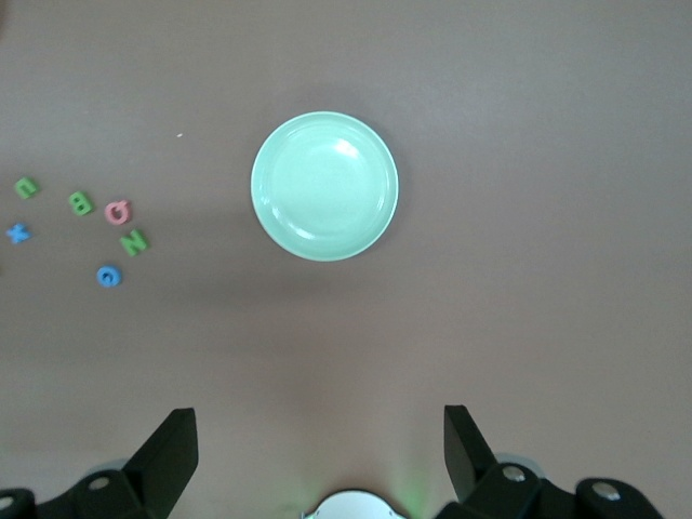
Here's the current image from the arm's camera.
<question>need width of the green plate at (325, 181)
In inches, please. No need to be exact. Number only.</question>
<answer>8</answer>
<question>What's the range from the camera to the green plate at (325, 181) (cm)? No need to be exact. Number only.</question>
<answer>58</answer>
